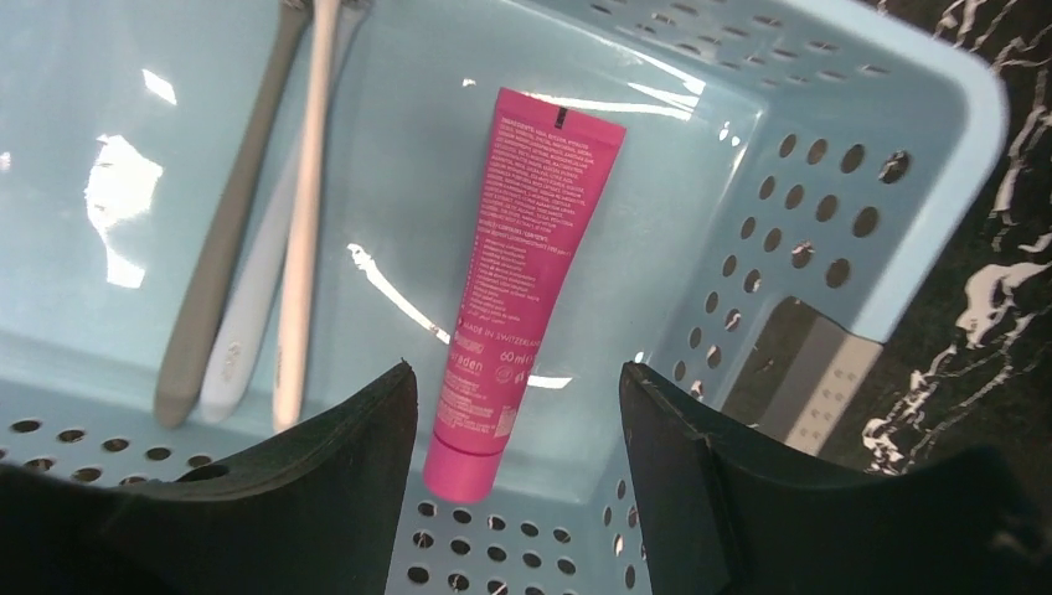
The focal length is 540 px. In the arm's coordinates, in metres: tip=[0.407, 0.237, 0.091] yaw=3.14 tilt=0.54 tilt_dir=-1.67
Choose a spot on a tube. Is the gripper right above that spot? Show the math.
Tube: at (553, 145)
Going straight down, the gripper lands at: (495, 313)
Offset right in the picture: about 0.021 m
Offset up in the picture: about 0.056 m
Picture right, in the arm's axes = (cos(yaw), sin(yaw)) = (cos(3.14), sin(3.14)) = (-1.000, 0.002)
Picture up, in the arm's axes = (-sin(yaw), cos(yaw)) = (-0.002, -1.000)
Move = offset right * picture right + offset up * picture up = 0.021 * (-1.000, 0.002) + 0.056 * (-0.002, -1.000) = (-0.021, -0.056) m
New position = tip + move = (0.407, 0.237) + (-0.021, -0.056) = (0.386, 0.181) m
Length of the move = sqrt((-0.021)^2 + (-0.056)^2) = 0.060 m
Lined up (within 0.02 m)? 0.060 >= 0.02, so no
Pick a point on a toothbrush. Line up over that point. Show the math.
Toothbrush: at (180, 374)
Going straight down, the gripper lands at: (495, 313)
Offset right in the picture: about -0.121 m
Offset up in the picture: about -0.027 m
Picture right, in the arm's axes = (cos(yaw), sin(yaw)) = (cos(3.14), sin(3.14)) = (-1.000, 0.002)
Picture up, in the arm's axes = (-sin(yaw), cos(yaw)) = (-0.002, -1.000)
Move = offset right * picture right + offset up * picture up = -0.121 * (-1.000, 0.002) + (-0.027) * (-0.002, -1.000) = (0.121, 0.027) m
New position = tip + move = (0.407, 0.237) + (0.121, 0.027) = (0.528, 0.264) m
Length of the move = sqrt(0.121^2 + 0.027^2) = 0.124 m
Lined up before moving (within 0.02 m)? 0.124 >= 0.02, so no
